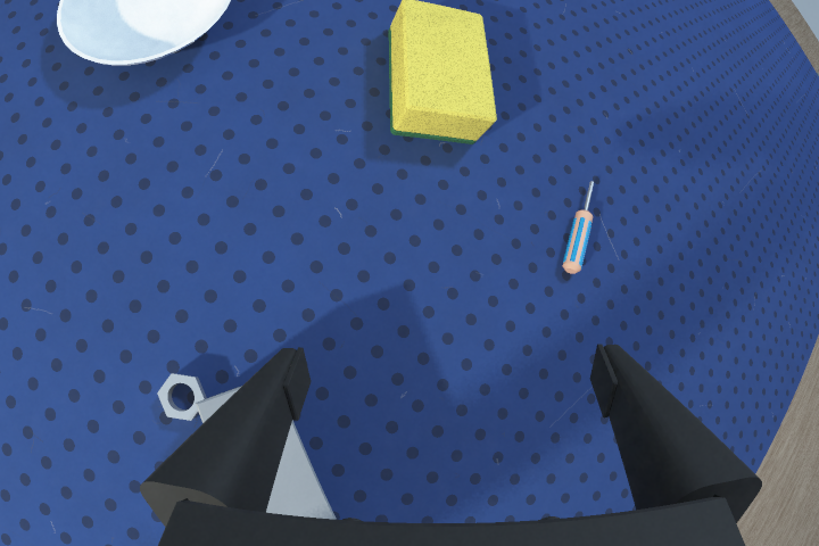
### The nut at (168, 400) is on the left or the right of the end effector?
left

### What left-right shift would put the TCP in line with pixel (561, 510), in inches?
4 in to the right

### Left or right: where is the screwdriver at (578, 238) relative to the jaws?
right

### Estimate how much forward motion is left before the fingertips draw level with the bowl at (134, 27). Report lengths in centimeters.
about 22 cm

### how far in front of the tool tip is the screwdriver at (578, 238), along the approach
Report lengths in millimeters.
about 226 mm

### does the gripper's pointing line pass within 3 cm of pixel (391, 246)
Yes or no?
no

